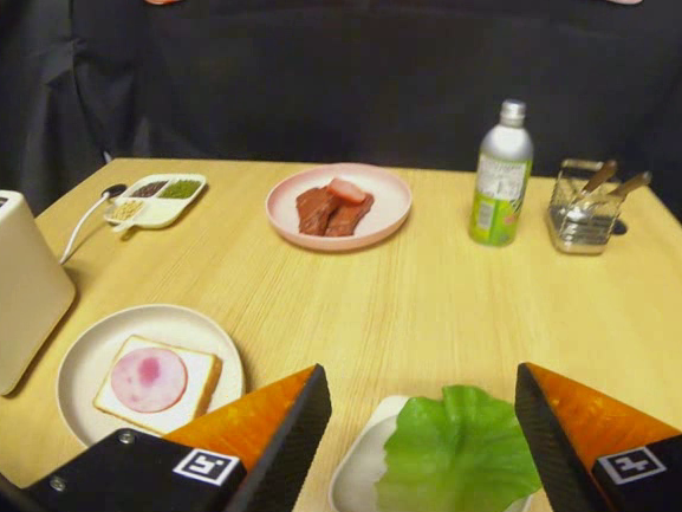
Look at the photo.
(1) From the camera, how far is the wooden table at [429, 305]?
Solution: 39.2 centimeters
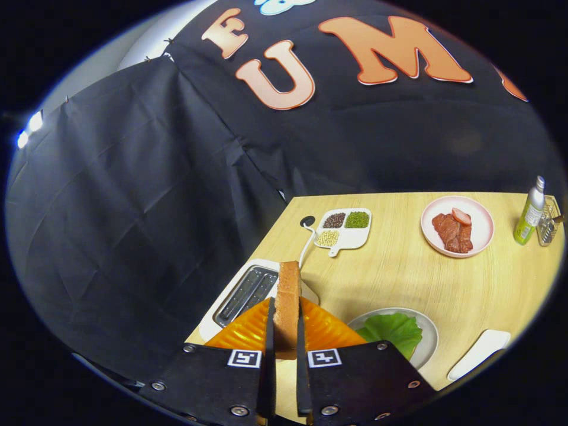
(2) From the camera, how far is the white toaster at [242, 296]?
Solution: 31.2 centimeters
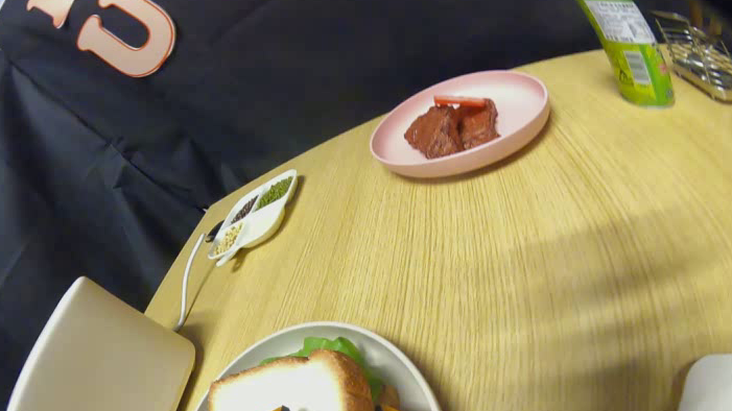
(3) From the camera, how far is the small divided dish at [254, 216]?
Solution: 47.8 centimeters
